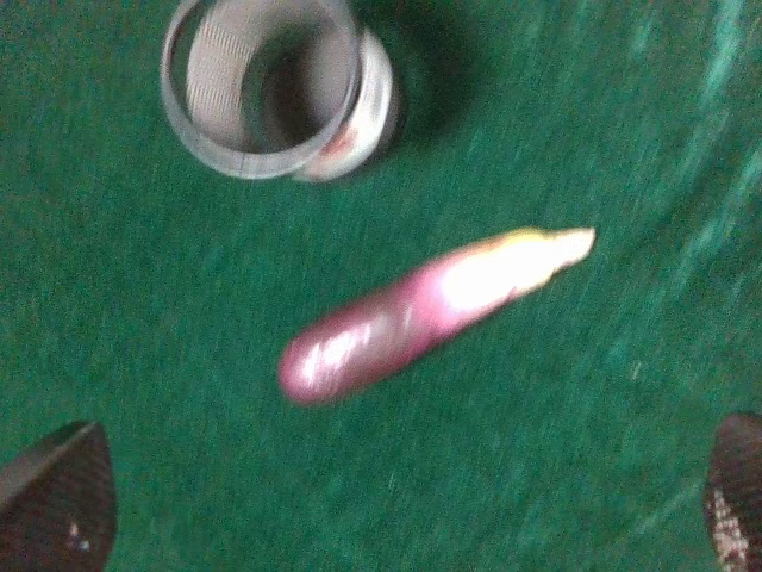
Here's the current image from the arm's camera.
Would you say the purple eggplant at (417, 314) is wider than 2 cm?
yes
